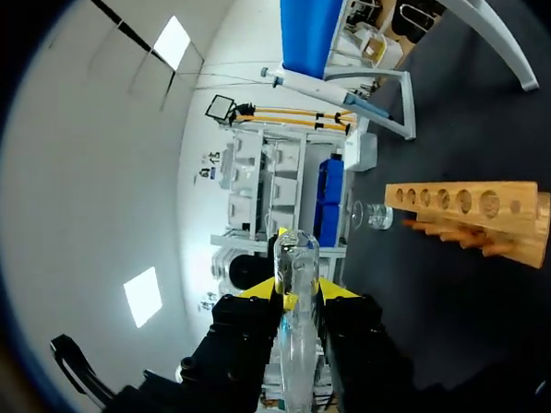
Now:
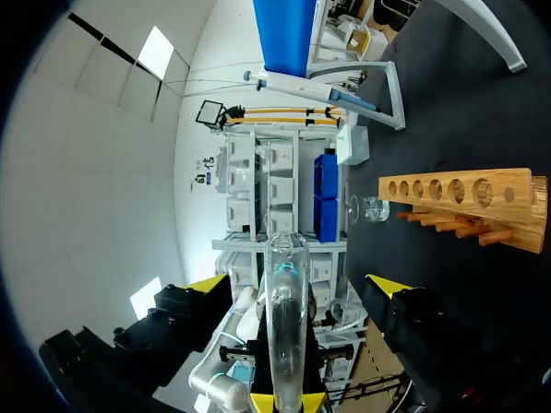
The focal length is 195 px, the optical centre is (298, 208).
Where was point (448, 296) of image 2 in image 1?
[445, 307]
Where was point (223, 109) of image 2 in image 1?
[234, 105]
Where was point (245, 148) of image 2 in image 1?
[252, 146]
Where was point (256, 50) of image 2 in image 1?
[272, 49]
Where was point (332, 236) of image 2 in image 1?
[331, 241]
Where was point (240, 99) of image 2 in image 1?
[251, 96]
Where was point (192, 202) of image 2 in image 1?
[194, 195]
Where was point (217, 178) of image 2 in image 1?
[221, 173]
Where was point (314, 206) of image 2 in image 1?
[315, 210]
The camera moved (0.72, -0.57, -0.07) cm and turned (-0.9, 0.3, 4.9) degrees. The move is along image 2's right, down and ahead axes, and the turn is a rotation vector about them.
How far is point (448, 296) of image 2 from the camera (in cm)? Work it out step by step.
Same point in image 1: (445, 307)
Lens distortion: too large to triangulate
Depth ≈ 19.9 cm
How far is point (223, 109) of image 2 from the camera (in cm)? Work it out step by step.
Same point in image 1: (234, 105)
Lens distortion: too large to triangulate
Depth ≈ 163.1 cm
